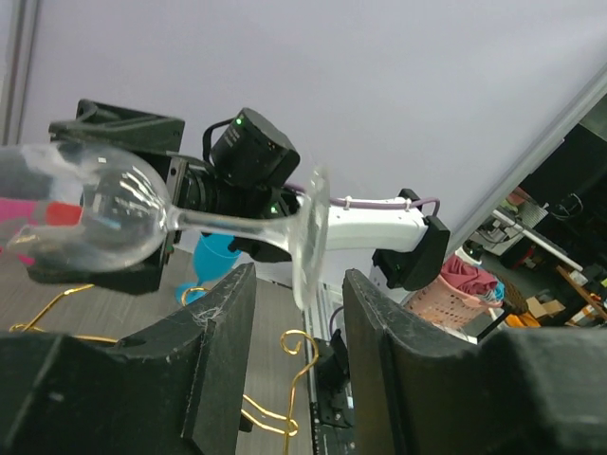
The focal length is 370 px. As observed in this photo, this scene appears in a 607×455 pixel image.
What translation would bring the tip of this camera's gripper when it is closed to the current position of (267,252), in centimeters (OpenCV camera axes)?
(-3.4, 0.7, 22.8)

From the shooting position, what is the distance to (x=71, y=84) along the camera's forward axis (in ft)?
2.334

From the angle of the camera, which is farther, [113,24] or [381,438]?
[113,24]

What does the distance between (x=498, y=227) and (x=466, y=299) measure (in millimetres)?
248

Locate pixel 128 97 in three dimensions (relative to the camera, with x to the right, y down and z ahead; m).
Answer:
(-0.349, -0.263, 0.732)

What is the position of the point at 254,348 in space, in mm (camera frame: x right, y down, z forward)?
(-101, 243, 758)

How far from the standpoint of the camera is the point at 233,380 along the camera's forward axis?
10.4 centimetres

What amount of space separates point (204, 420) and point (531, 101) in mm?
931

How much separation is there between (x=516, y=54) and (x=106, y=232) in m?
0.838

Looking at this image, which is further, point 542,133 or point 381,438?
point 542,133

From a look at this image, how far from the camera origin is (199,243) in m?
0.691

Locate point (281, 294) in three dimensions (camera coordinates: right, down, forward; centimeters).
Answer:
(-5.7, 16.2, 92.8)

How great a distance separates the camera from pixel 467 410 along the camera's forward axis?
0.046 metres

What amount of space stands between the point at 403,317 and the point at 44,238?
6.43 inches

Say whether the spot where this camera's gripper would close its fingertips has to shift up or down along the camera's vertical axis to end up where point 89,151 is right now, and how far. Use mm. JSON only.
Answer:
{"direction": "up", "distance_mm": 54}

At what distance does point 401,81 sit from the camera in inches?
29.47

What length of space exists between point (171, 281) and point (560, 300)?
3.777 m

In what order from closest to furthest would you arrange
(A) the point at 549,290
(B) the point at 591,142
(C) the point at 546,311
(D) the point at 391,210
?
(D) the point at 391,210 < (B) the point at 591,142 < (C) the point at 546,311 < (A) the point at 549,290

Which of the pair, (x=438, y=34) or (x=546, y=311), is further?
(x=546, y=311)

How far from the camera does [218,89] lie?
0.736 metres

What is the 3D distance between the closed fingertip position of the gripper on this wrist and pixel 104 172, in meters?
0.102

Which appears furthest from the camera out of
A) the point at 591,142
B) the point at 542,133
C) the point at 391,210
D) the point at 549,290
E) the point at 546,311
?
the point at 549,290

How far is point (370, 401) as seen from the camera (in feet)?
0.295

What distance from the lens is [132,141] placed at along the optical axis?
0.706 feet

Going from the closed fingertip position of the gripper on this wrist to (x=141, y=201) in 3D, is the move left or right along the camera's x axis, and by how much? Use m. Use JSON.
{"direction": "left", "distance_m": 0.075}

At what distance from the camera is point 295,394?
0.721 meters

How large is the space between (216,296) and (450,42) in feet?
2.559
